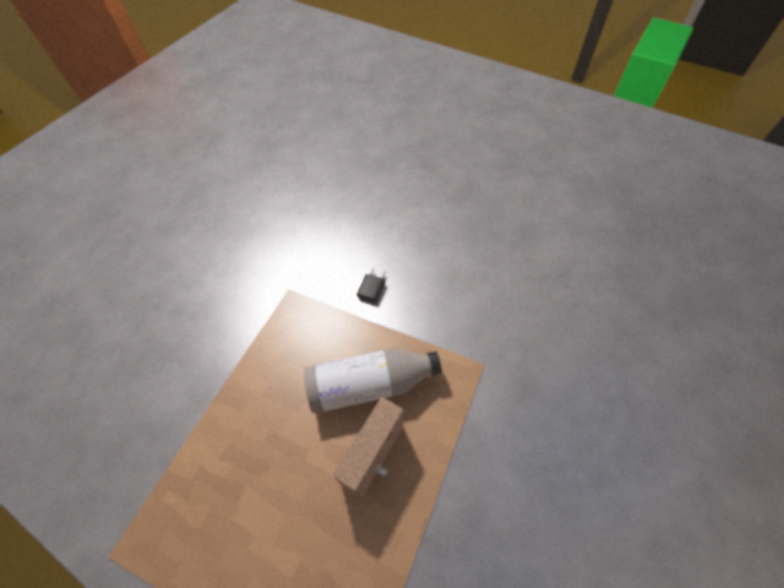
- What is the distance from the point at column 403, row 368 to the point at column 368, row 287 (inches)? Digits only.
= 6.3
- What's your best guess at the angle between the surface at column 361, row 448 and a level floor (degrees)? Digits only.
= 0
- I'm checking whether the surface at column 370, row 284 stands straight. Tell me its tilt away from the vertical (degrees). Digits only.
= 90
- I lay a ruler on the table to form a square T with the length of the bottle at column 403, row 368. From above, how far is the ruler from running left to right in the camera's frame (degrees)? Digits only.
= 80
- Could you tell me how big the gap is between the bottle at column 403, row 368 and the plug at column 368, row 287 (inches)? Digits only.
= 3.7
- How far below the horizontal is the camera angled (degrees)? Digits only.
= 58
